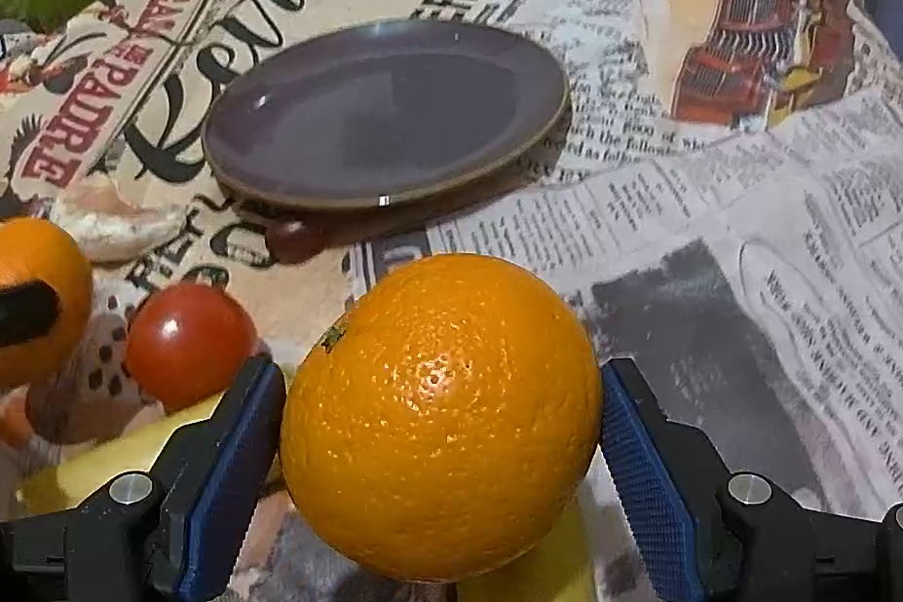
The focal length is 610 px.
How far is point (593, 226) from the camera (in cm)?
25.1
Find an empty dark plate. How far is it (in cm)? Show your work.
Location: (385, 124)
Edge pixels: (204, 147), (568, 82)
Apparent span = sqrt((568 - 204)^2 + (147 - 82)^2) = 370 px
Real span: about 18.6 cm
Depth = focal length * real span / apparent span = 610 * 18.6 / 370 = 30.7 cm
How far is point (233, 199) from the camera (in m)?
0.295
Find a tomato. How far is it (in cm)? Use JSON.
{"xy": [190, 343], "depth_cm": 18.5}
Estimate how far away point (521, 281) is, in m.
0.108
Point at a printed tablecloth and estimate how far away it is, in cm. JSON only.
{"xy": [843, 260], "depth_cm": 21.2}
